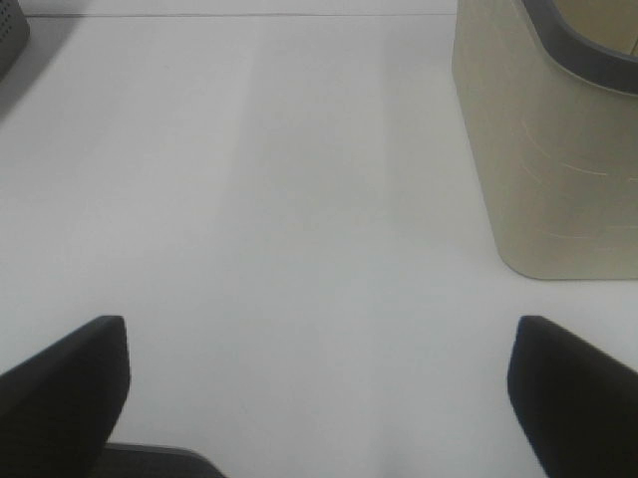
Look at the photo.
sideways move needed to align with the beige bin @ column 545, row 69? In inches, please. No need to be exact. right 5
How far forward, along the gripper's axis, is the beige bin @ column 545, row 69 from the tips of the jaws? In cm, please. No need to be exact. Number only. 19
